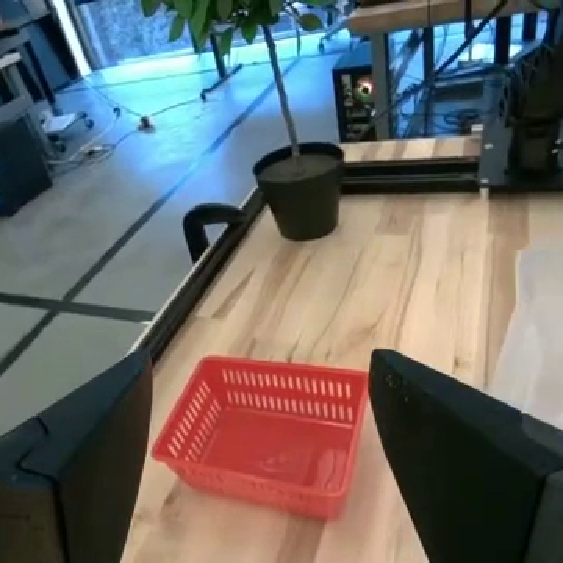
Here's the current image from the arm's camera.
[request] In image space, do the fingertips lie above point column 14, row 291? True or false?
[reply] False.
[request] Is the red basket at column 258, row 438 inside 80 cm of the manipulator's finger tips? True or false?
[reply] True.
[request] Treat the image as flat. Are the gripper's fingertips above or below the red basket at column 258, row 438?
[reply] Above.
